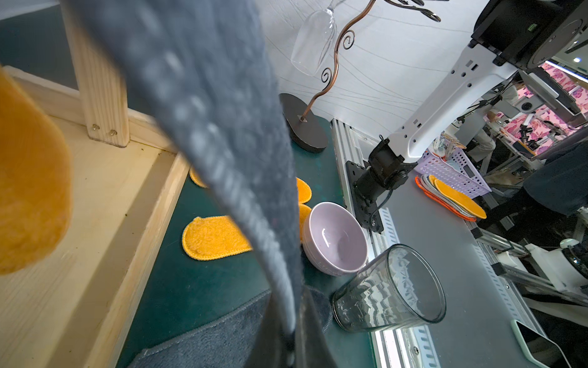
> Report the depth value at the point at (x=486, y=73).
~30.6 centimetres.
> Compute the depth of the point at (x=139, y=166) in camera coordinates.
~31.5 centimetres.
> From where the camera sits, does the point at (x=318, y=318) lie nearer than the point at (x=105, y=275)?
Yes.
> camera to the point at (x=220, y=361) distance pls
~23.2 centimetres.
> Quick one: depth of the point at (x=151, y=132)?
~32.3 centimetres.
